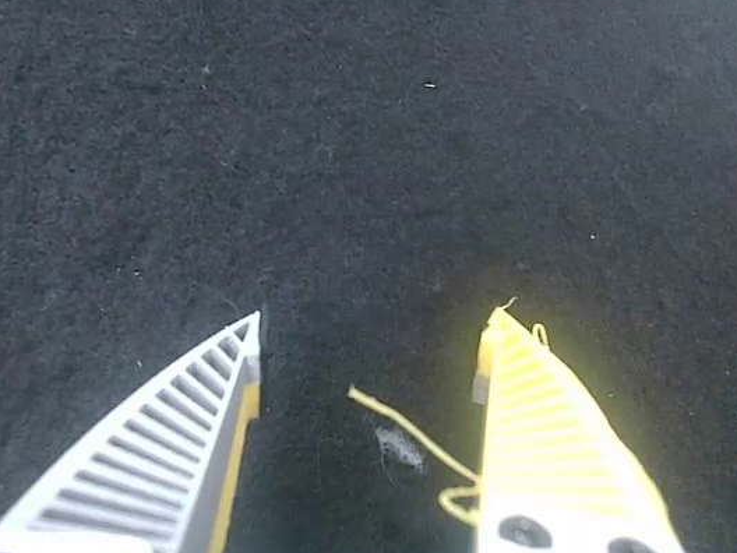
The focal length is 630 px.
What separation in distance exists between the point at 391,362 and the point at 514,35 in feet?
0.427

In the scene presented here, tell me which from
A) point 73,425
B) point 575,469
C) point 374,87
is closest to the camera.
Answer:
point 575,469

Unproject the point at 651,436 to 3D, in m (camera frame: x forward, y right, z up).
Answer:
(0.195, 0.083, -0.047)

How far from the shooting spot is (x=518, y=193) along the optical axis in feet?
0.682

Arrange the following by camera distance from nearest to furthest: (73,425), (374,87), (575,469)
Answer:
1. (575,469)
2. (73,425)
3. (374,87)

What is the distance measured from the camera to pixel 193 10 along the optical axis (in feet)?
0.626

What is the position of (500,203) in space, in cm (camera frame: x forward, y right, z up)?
(20.4, 4.2, 2.3)

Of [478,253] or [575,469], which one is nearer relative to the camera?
[575,469]

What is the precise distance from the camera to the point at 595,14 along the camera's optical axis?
248 millimetres

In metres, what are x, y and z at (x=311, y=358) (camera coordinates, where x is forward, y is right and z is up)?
(0.177, -0.016, -0.023)

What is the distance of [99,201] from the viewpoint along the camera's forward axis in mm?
162

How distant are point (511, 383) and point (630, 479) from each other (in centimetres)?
3.2

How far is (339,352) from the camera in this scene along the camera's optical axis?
179mm

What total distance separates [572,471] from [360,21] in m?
0.164

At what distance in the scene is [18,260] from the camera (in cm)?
15.2

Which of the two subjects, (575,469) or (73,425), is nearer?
(575,469)

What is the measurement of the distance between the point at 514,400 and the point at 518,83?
144mm

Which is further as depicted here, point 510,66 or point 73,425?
point 510,66

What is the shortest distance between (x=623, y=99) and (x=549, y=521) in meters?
0.197

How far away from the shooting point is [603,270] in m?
0.209

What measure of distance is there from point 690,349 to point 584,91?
97mm

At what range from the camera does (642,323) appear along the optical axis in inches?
8.25

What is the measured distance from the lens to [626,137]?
0.229 m
